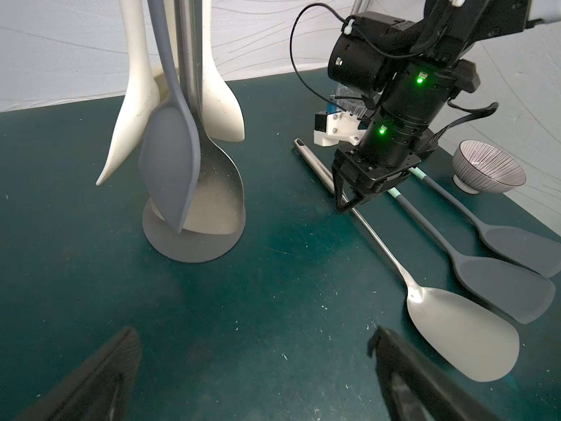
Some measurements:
Operator: Using depth, how far is the kitchen utensil rack at column 191, row 247 from the spot at column 3, row 279?
1. 8 inches 2. 4 inches 3. 14 inches
Robot: 1
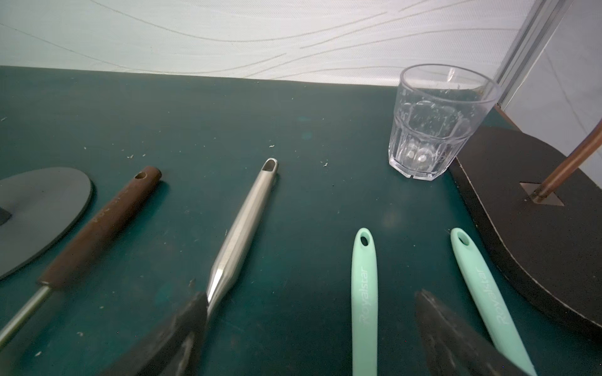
Operator: Using depth, how far is the spot at column 381, row 305 from the spot at column 397, row 39?
1. 16 inches 2. 23 inches
Robot: 1
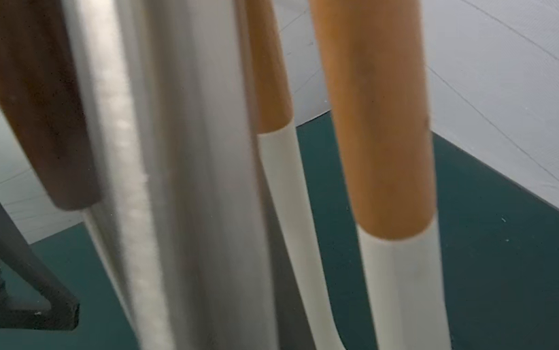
Operator: Using depth, how far is the spot at column 515, row 250 from the spot at column 430, row 165?
1. 8 inches 2. 17 inches
Robot: 2
